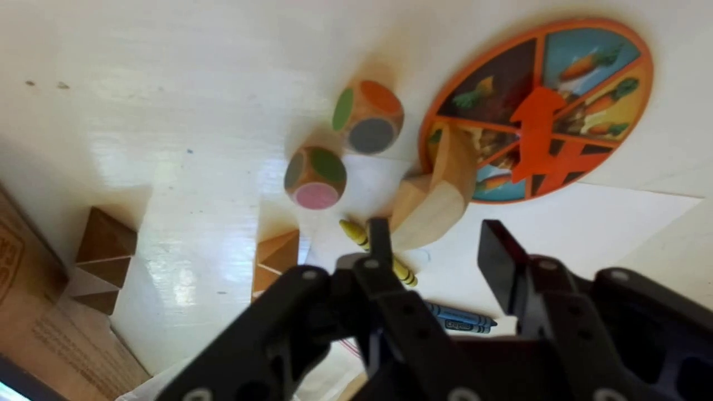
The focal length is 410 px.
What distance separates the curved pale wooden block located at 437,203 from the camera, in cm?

16.8

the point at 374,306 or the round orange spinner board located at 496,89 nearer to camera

point at 374,306

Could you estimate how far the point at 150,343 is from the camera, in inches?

11.9

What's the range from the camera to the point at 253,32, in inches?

5.1

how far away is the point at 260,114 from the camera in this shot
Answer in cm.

15.4

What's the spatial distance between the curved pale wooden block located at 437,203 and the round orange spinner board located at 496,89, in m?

0.049

